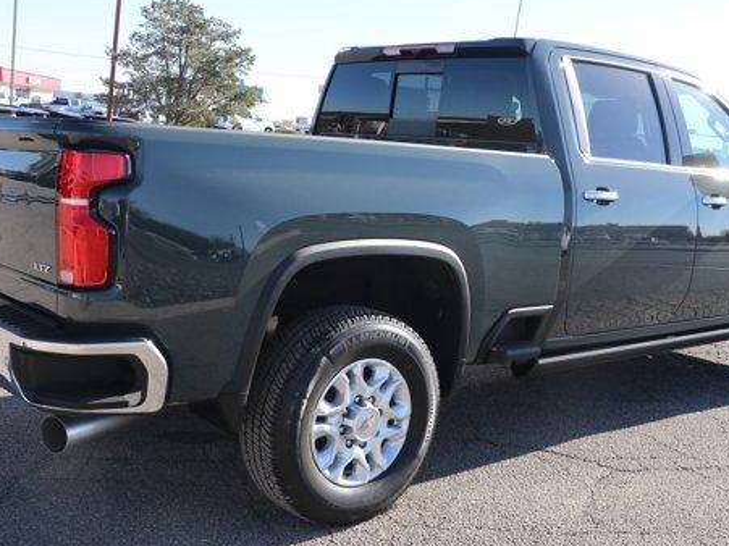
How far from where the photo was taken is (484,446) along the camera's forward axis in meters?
4.43

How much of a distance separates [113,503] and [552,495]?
6.00ft

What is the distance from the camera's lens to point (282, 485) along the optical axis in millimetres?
3207

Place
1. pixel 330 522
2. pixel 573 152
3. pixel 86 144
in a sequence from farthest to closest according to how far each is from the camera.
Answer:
1. pixel 573 152
2. pixel 330 522
3. pixel 86 144

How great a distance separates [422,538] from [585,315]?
1.44m

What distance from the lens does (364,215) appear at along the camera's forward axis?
10.7ft

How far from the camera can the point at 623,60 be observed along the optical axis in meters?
4.53

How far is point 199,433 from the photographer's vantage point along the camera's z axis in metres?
4.30

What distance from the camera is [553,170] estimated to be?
3931mm

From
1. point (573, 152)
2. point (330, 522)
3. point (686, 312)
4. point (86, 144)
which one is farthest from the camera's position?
point (686, 312)

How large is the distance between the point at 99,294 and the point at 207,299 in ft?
1.14

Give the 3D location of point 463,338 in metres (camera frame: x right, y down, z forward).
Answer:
(0.41, 0.27, 3.70)

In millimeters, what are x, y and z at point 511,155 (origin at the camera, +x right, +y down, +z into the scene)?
(630, -502, 3769)

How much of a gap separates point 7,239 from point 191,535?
126 centimetres

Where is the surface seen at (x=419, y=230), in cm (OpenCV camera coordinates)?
(21, -17, 342)

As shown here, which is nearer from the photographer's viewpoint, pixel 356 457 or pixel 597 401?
pixel 356 457

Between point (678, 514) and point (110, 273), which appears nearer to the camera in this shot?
point (110, 273)

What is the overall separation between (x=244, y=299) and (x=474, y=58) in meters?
2.01

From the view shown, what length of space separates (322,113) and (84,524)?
285 cm

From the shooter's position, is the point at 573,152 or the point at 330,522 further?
the point at 573,152

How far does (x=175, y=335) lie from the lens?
2.89 metres

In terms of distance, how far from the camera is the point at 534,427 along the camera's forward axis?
4.77m

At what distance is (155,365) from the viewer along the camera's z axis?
2826mm
